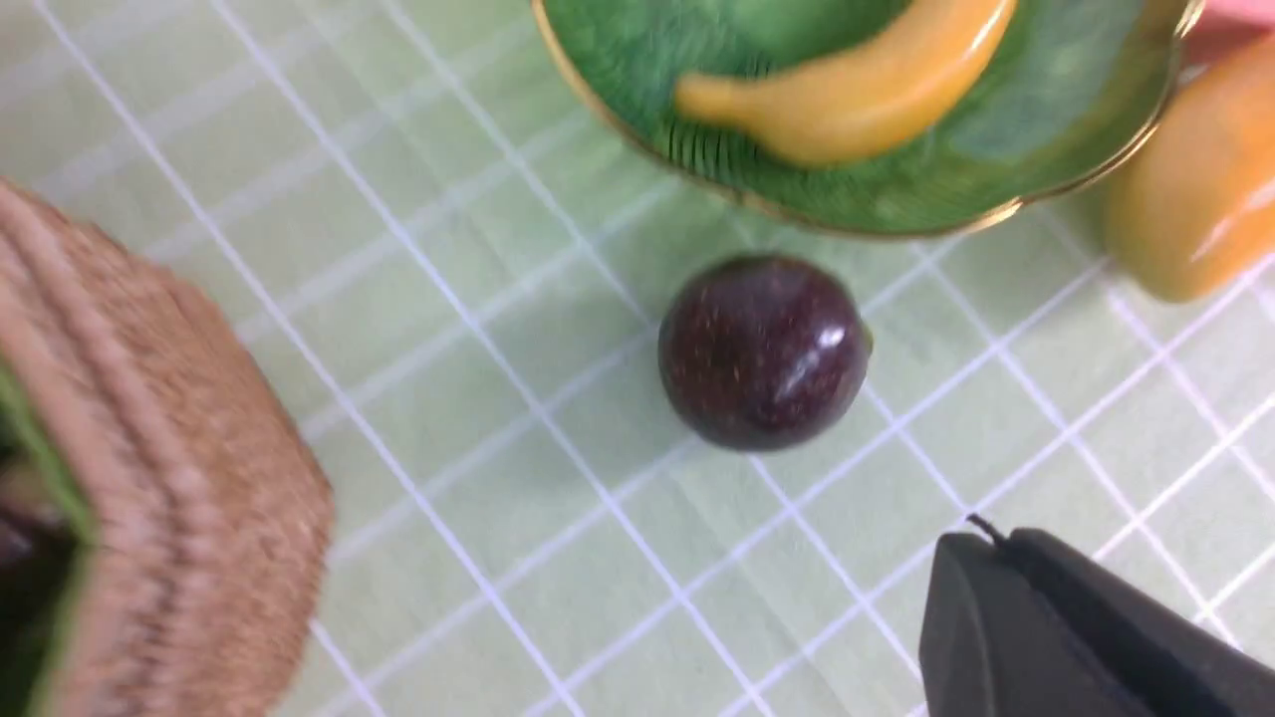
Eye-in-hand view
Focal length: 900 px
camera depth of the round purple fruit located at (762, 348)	0.255 metres
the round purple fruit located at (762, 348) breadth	0.061 metres
